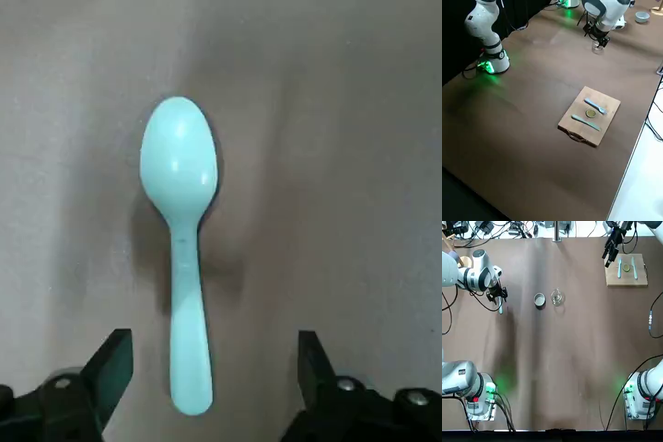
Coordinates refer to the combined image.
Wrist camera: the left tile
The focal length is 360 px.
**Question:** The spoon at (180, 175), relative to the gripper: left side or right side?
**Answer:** Left

